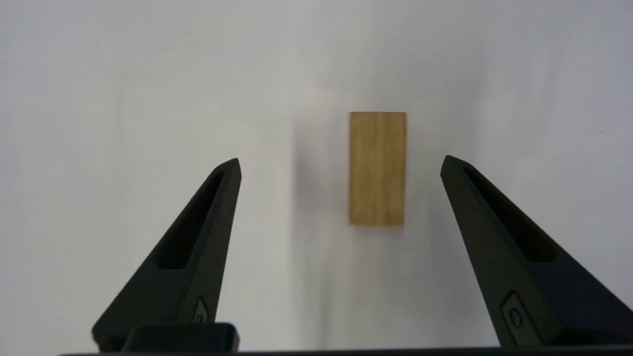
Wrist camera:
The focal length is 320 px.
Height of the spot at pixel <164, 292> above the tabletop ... 13 cm
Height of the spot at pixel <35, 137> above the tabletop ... 0 cm
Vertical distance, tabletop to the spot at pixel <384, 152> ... 3 cm
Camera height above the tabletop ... 19 cm
